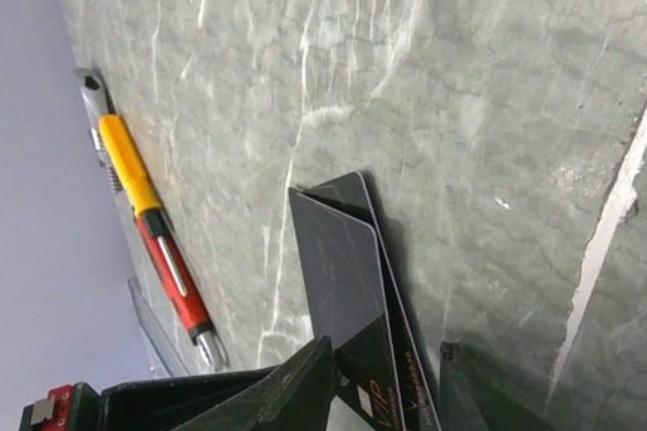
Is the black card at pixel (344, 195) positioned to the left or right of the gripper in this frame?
left
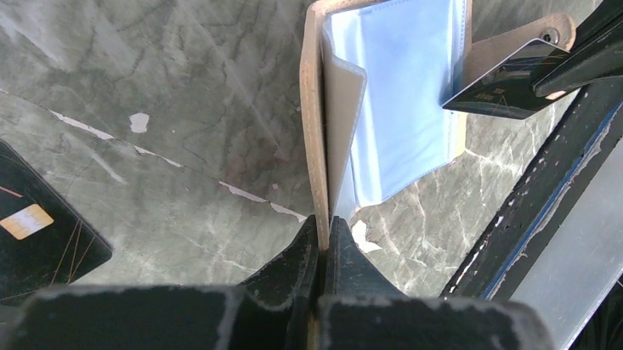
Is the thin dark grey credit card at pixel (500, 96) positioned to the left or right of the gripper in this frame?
right
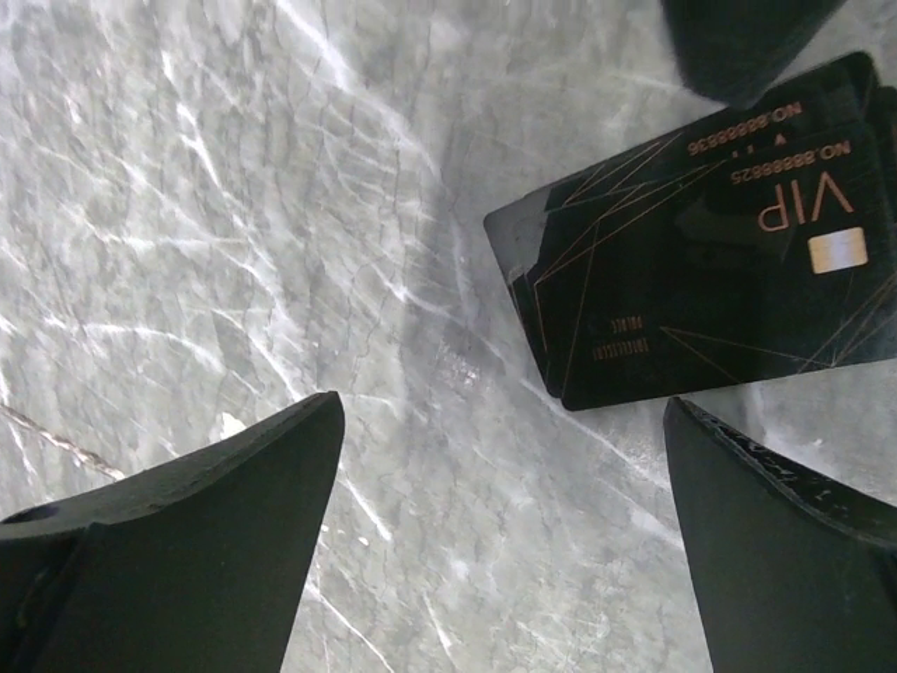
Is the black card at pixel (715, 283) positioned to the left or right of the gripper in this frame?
right
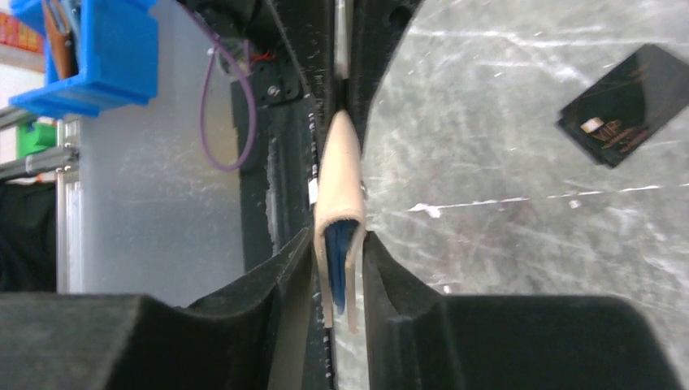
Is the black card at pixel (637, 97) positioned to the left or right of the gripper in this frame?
right
